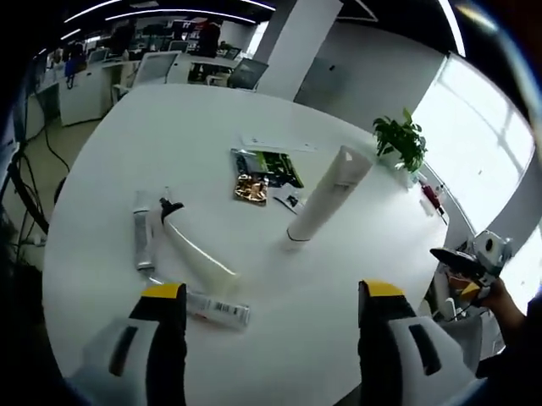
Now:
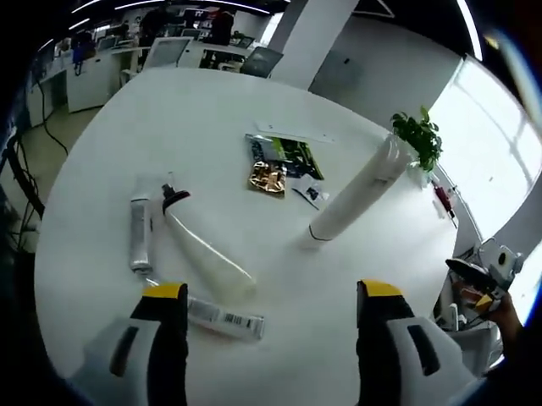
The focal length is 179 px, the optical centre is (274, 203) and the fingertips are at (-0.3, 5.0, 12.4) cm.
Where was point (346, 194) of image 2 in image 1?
[312, 199]
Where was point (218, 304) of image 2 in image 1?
[209, 295]
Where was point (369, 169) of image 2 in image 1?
[329, 176]
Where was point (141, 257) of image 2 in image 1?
[144, 259]
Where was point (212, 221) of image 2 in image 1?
[204, 228]
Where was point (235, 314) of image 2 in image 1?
[223, 302]
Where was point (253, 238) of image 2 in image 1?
[240, 241]
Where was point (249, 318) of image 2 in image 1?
[235, 307]
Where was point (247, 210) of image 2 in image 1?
[233, 217]
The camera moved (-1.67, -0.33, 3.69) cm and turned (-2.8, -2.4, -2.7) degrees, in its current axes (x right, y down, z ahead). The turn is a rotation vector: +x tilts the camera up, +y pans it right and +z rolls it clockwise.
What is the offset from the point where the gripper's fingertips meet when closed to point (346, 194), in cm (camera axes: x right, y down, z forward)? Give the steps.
Match in image 1: (312, 199)
Lens distortion: too large to triangulate
Depth ~ 17.0 cm
Right of the camera ~ 7.3 cm
Down from the camera ~ -0.9 cm
Offset = (right, down, depth) - fingertips = (7.3, -0.9, 17.0) - (-0.3, 5.0, 12.4) = (7.6, -5.9, 4.6) cm
Would the fingertips close on that exact spot? no
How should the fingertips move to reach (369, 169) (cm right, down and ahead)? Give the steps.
Match in image 1: (329, 176)
Lens distortion: too large to triangulate
Depth ~ 14.0 cm
Right of the camera ~ 8.4 cm
Down from the camera ~ -3.0 cm
Offset = (right, down, depth) - fingertips = (8.4, -3.0, 14.0) - (-0.3, 5.0, 12.4) = (8.7, -8.0, 1.6) cm
Would the fingertips close on that exact spot? no
